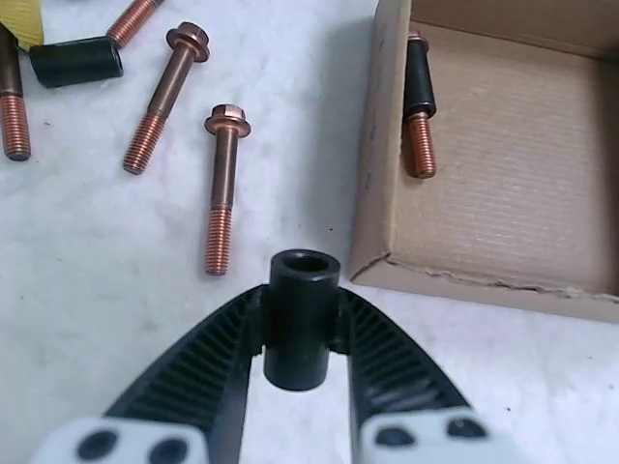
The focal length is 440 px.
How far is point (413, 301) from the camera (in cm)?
19.2
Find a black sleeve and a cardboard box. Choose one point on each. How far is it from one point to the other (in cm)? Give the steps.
Black sleeve: at (303, 281), depth ≈ 11.4 cm
Cardboard box: at (379, 146), depth ≈ 17.1 cm
Offset across the image ≈ 5.4 cm
Depth offset = 17.1 - 11.4 = 5.7 cm
Total distance = sqrt(offset across the image^2 + depth offset^2) = sqrt(5.4^2 + 5.7^2) = 7.9 cm
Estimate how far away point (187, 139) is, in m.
0.20
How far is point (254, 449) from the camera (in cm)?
16.7
